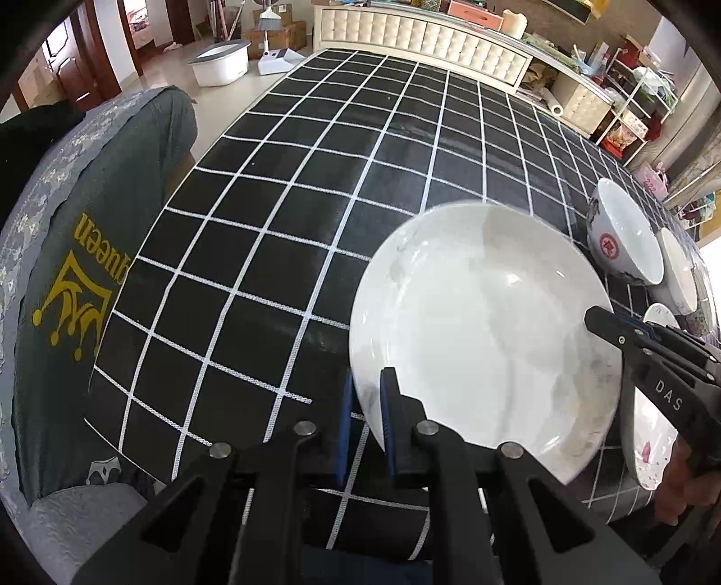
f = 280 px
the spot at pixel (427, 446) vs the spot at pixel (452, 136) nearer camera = the spot at pixel (427, 446)
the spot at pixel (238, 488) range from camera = 6 centimetres
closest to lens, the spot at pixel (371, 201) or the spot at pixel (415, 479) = the spot at pixel (415, 479)
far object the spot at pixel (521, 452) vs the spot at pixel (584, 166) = the spot at pixel (584, 166)
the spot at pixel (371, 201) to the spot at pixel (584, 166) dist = 34 centimetres
